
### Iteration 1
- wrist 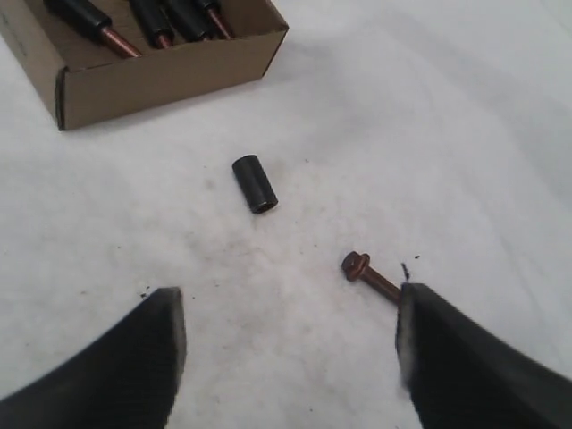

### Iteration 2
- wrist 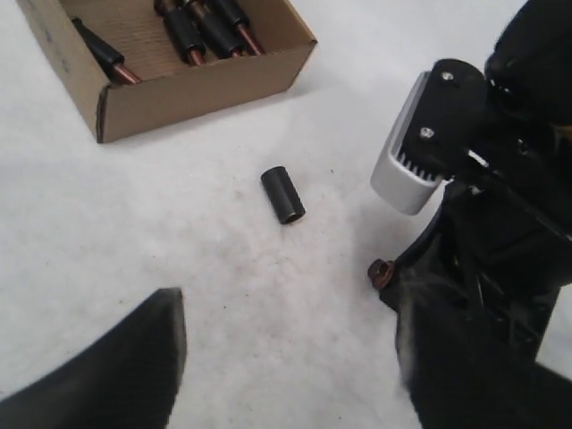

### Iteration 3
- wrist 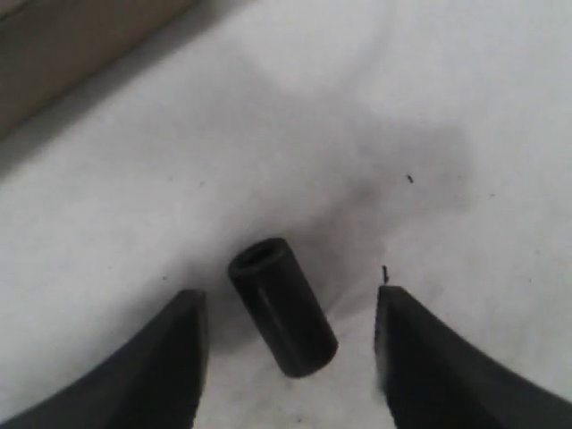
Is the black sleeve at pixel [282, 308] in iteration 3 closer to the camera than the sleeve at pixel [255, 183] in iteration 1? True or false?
true
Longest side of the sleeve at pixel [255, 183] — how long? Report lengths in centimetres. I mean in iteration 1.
3.8 cm
